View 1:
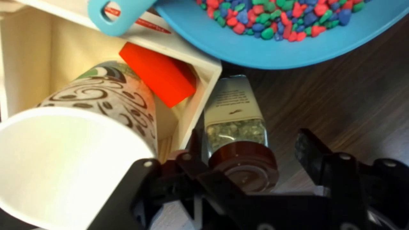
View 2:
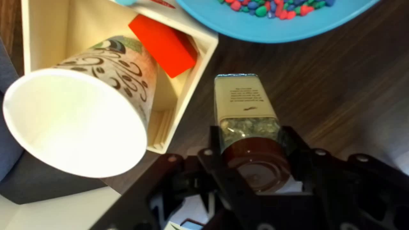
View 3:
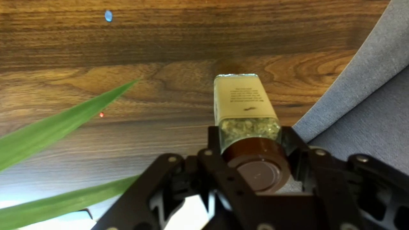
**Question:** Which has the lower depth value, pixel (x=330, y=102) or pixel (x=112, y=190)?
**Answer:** pixel (x=112, y=190)

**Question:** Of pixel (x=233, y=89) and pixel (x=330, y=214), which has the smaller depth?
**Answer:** pixel (x=330, y=214)

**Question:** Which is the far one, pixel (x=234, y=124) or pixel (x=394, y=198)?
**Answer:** pixel (x=234, y=124)

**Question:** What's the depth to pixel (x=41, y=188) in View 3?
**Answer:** about 0.332 m

